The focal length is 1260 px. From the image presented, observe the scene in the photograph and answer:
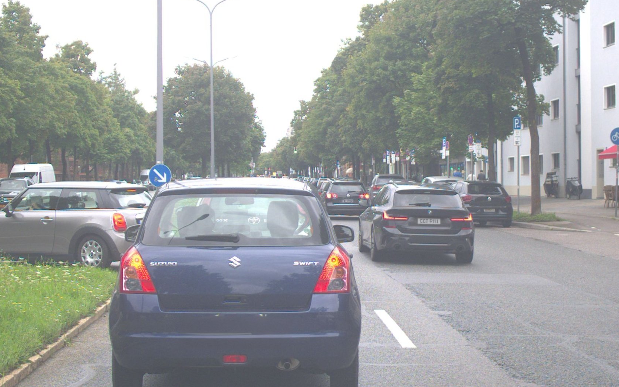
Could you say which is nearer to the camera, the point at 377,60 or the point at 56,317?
the point at 56,317

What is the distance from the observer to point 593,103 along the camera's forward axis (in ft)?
212

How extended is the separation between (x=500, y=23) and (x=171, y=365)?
31806 millimetres

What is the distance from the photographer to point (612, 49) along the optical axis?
60.2 m

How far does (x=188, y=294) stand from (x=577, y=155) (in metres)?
60.2

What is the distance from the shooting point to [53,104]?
7806 centimetres

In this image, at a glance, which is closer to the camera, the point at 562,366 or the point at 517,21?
the point at 562,366

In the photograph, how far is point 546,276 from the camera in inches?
794

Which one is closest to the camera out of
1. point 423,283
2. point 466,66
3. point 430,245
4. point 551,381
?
point 551,381

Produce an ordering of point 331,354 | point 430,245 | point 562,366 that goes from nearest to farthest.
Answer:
point 331,354, point 562,366, point 430,245

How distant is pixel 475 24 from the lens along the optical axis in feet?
127

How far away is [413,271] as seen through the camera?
20719mm

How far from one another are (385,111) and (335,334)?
57.9 m

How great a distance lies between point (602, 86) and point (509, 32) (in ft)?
79.3

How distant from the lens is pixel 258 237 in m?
8.06

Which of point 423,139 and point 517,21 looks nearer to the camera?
point 517,21

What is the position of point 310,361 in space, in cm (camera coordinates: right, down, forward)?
(0, 106, 802)

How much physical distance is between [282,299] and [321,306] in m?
0.27

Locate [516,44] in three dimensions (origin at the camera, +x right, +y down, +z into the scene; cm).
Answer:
(631, -450, 3850)

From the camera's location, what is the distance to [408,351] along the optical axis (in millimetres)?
11208

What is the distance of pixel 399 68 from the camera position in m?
64.6

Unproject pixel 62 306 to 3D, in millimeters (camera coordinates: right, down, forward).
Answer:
(-2327, 1051, 11854)

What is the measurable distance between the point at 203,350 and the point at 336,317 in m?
0.88
